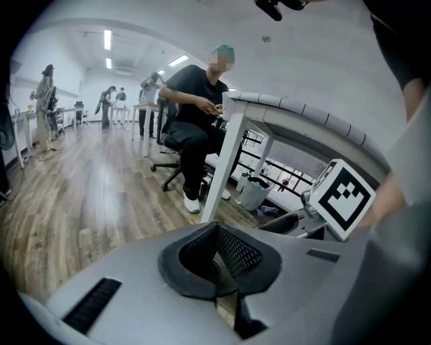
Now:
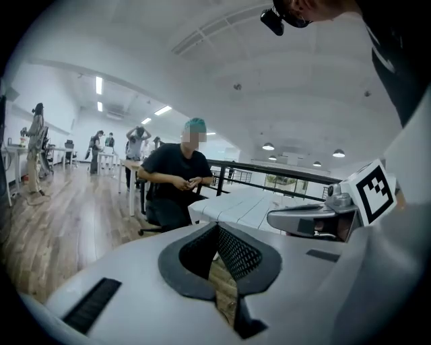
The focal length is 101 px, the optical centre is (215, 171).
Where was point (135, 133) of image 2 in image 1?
[149, 80]
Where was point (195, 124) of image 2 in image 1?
[224, 48]
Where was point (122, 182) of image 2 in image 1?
[135, 133]
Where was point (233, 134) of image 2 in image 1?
[254, 91]
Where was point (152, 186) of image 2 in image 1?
[170, 115]
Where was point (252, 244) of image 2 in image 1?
on the gripper
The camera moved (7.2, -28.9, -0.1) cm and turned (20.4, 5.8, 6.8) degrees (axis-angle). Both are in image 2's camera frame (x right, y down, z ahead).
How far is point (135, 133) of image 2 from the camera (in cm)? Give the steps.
Same point in image 1: (149, 80)
Lens distortion: too large to triangulate
Estimated depth ≈ 188.2 cm
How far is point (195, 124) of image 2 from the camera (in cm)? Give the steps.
Same point in image 1: (224, 48)
Lens distortion: too large to triangulate
Estimated depth ≈ 73.7 cm
